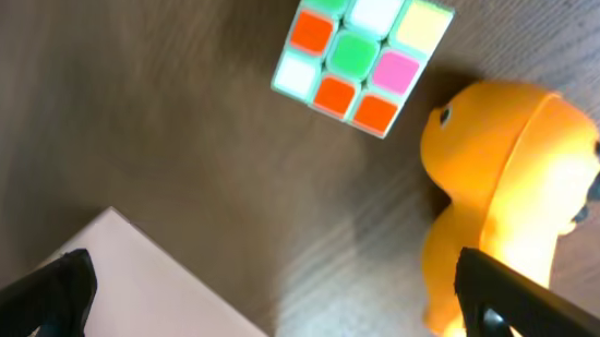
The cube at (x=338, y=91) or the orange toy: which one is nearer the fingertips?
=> cube
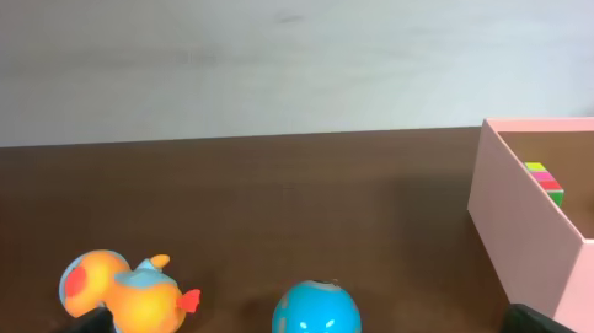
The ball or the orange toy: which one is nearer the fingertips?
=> ball
